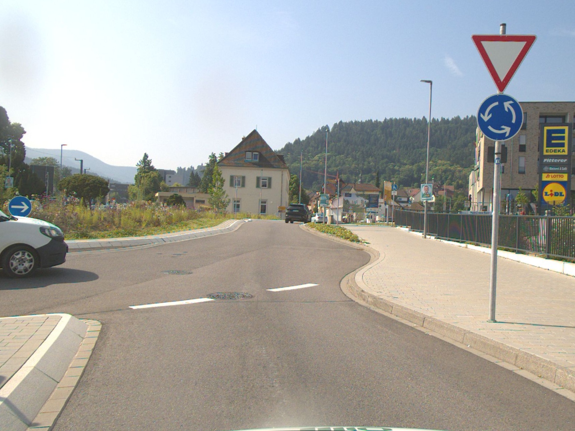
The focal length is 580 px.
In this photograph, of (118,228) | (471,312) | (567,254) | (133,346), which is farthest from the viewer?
(118,228)

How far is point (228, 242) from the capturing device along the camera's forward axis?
20.3m

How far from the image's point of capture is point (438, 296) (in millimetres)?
9500

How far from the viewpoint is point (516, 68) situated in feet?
24.3

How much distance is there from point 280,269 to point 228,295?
4.31 metres

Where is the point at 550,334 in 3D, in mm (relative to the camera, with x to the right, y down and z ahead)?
(3027, 1305, 6548)

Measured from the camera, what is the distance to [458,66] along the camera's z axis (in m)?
7.51

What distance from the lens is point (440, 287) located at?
34.6 ft

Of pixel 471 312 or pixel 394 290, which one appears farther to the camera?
pixel 394 290

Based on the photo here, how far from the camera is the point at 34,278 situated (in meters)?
11.3

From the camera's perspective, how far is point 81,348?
245 inches

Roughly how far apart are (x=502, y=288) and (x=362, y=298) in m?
2.67

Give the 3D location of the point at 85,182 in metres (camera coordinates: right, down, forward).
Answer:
(-9.64, -1.51, 28.19)

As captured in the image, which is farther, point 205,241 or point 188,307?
point 205,241

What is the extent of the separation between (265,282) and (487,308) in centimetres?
485

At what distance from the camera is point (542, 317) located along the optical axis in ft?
25.0

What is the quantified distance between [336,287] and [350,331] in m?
3.91

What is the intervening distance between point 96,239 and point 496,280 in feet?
37.7

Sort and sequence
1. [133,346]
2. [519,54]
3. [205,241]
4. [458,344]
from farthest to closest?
[205,241], [519,54], [458,344], [133,346]

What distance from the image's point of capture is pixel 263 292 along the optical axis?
10.3m

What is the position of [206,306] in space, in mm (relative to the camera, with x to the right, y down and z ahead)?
(-1189, 1283, 8606)

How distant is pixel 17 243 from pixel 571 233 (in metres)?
12.0

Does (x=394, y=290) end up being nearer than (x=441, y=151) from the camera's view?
No
